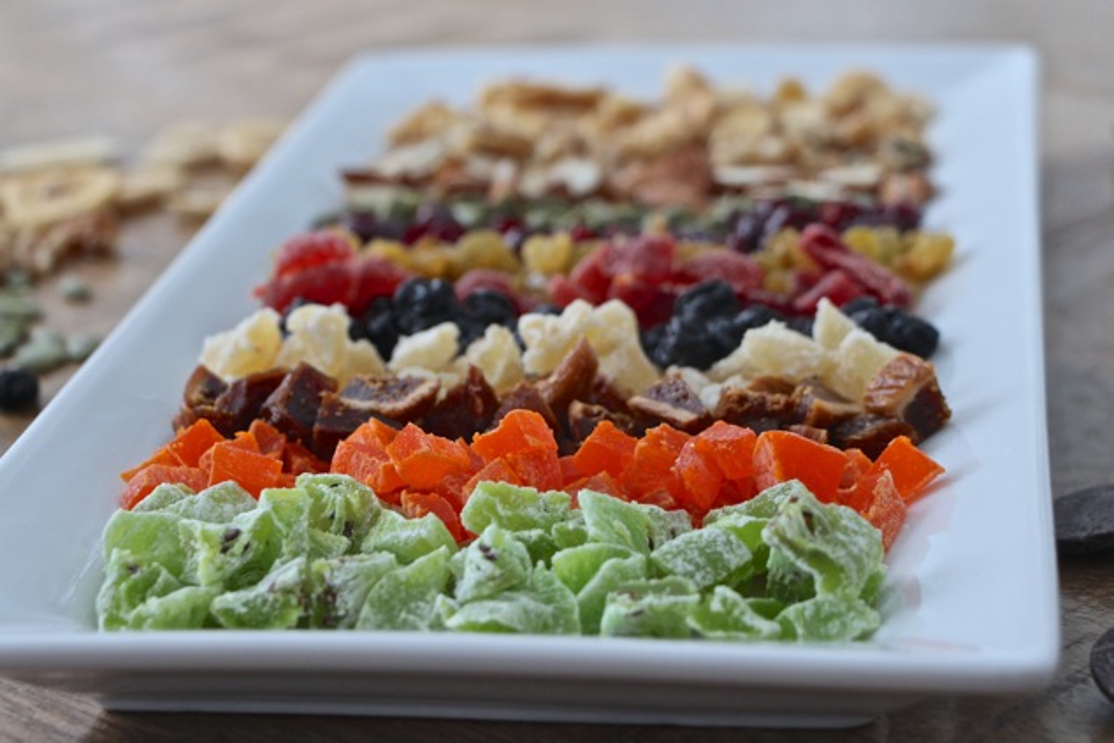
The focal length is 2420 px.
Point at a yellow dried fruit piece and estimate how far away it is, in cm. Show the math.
Pixel: (325, 343)
Edges: (287, 325), (382, 369)
Apparent size = √((382 - 287)² + (369 - 325)²) = 105 px
Real size ≈ 1.8 cm
Depth = focal length · real size / apparent size = 2420 · 1.8 / 105 = 41.5 cm
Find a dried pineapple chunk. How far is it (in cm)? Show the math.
Pixel: (598, 334)
Edges: (519, 327), (656, 367)
Apparent size = √((656 - 519)² + (367 - 327)²) = 143 px
Real size ≈ 2.5 cm
Depth = focal length · real size / apparent size = 2420 · 2.5 / 143 = 42.3 cm
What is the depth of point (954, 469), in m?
0.379
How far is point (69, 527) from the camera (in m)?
0.374
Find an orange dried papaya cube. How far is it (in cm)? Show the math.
Pixel: (798, 462)
Edges: (754, 450), (842, 476)
Apparent size = √((842 - 754)² + (476 - 450)²) = 92 px
Real size ≈ 1.4 cm
Depth = focal length · real size / apparent size = 2420 · 1.4 / 92 = 36.8 cm
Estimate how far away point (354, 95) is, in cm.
59.8
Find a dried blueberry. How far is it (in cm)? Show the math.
Pixel: (686, 346)
Edges: (659, 341), (721, 353)
Apparent size = √((721 - 659)² + (353 - 341)²) = 63 px
Real size ≈ 1.1 cm
Depth = focal length · real size / apparent size = 2420 · 1.1 / 63 = 42.3 cm
